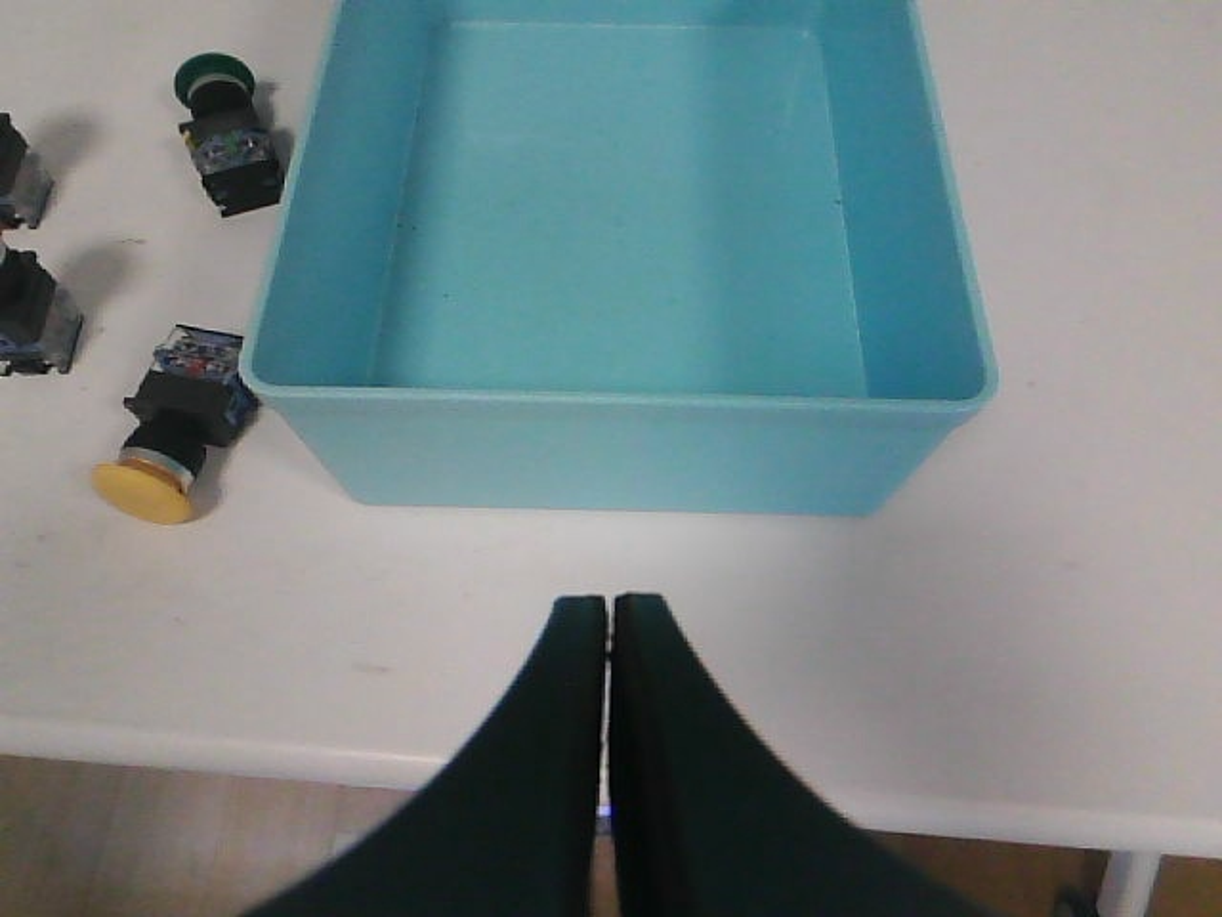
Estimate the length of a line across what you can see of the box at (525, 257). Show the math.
True size ≈ 23.2 cm
Edges: (273, 257), (969, 257)
Size in the image = 969 - 273 = 696 px
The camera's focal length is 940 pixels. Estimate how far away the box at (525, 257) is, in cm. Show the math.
Depth = focal length * true size / size in the image = 940 * 23.2 / 696 = 31.3 cm
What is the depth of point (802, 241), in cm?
44.7
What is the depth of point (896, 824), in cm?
33.1
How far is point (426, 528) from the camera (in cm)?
37.7
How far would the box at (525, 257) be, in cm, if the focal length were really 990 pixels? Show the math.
Depth = focal length * true size / size in the image = 990 * 23.2 / 696 = 33.0 cm
